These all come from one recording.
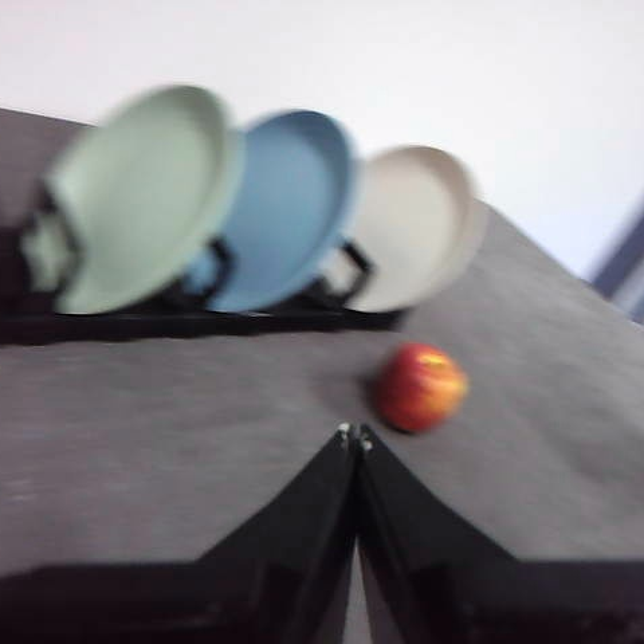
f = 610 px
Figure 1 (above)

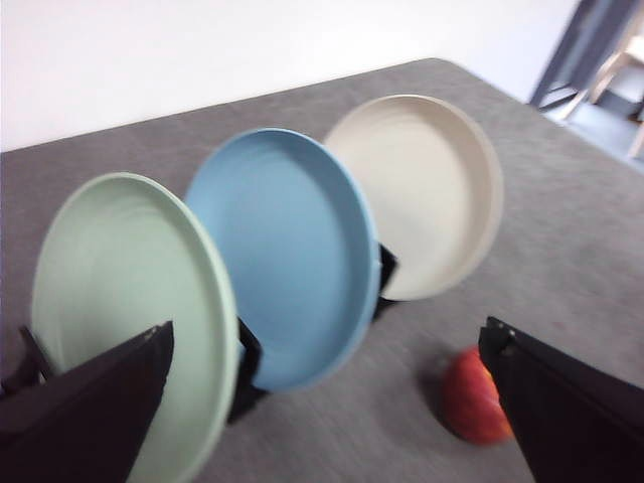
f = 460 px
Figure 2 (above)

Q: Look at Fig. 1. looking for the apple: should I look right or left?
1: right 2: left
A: 1
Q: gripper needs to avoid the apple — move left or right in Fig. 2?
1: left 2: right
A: 1
